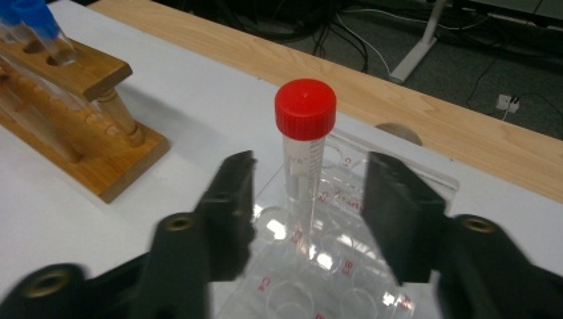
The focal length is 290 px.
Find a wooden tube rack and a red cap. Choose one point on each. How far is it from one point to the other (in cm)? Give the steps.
Wooden tube rack: at (118, 146), depth ≈ 23.7 cm
Red cap: at (306, 97), depth ≈ 9.4 cm
Difference across the image ≈ 14.2 cm
Depth difference = 23.7 - 9.4 = 14.3 cm
Distance = √(difference across the image² + depth difference²) = √(14.2² + 14.3²) = 20.2 cm
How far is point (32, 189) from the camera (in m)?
0.232
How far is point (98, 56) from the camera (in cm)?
19.4
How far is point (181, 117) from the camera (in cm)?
27.9
